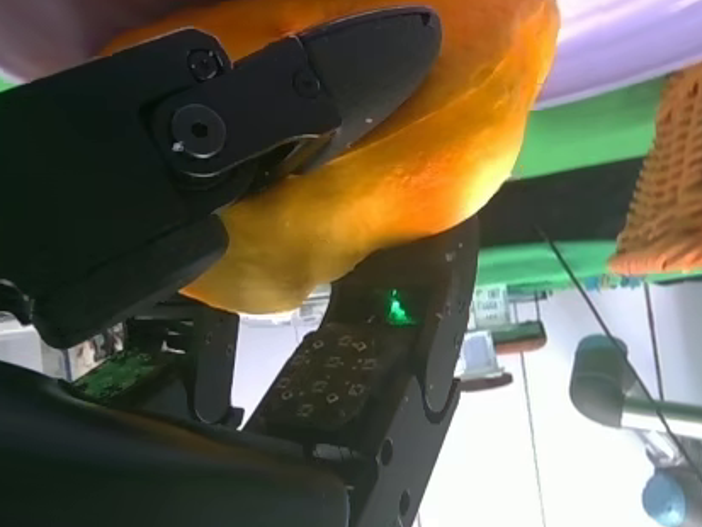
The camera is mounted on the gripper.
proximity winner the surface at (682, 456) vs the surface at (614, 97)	The surface at (614, 97)
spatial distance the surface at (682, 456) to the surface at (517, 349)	844 millimetres
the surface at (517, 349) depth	937 millimetres
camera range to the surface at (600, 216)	795 millimetres
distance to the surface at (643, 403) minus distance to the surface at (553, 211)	546 millimetres
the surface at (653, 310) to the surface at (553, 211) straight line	1083 millimetres
